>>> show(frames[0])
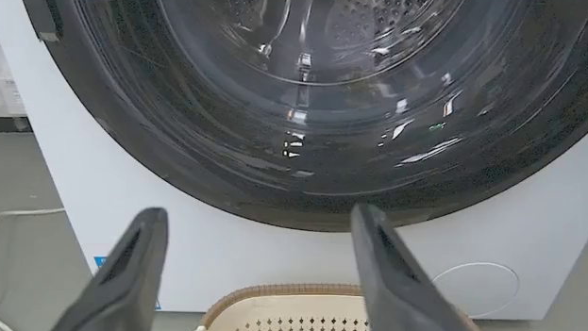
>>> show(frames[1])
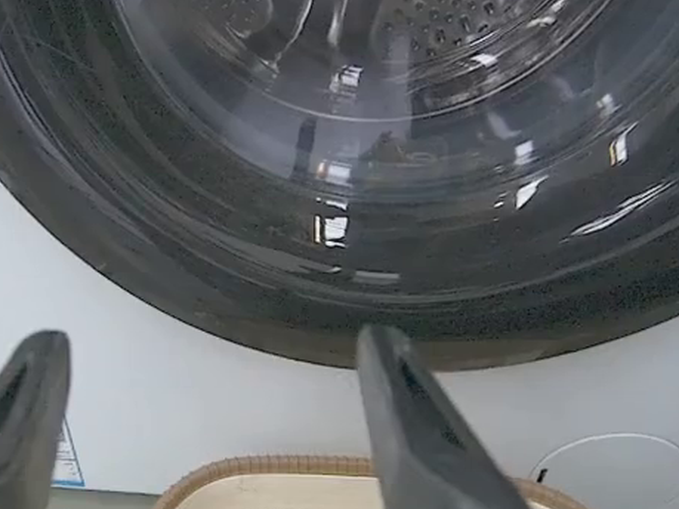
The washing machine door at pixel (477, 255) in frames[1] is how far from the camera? approx. 402 millimetres
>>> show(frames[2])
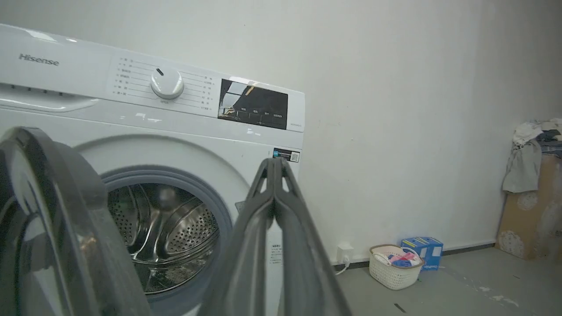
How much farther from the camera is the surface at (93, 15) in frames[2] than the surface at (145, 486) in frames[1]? 215 millimetres
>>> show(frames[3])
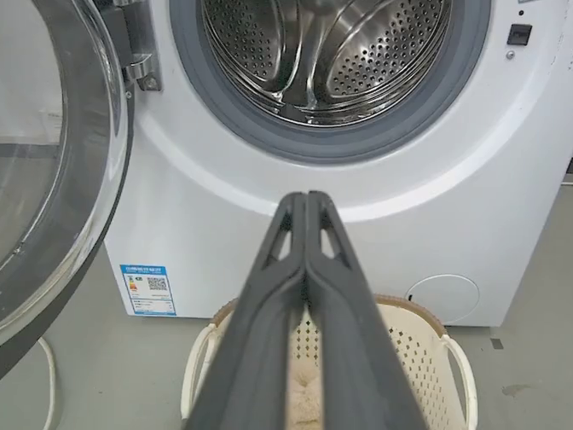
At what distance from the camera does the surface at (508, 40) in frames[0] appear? approx. 407 millimetres
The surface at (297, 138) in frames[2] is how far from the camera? approx. 489 millimetres
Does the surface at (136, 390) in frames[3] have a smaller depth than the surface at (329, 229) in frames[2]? yes
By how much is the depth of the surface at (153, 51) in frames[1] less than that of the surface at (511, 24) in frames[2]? 1091 millimetres
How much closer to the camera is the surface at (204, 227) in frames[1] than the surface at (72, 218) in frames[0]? 140 millimetres
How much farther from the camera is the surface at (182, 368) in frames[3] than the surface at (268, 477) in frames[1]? 184 millimetres
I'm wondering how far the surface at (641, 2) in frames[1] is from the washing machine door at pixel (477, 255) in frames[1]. approx. 151 millimetres
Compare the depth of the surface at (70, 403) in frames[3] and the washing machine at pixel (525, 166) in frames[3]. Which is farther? the surface at (70, 403) in frames[3]
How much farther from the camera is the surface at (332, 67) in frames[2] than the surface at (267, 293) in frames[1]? 706 millimetres
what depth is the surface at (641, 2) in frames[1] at approx. 396 millimetres
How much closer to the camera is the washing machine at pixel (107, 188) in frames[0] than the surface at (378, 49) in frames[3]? 255 millimetres
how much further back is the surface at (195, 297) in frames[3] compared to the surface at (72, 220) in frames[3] approx. 326 millimetres
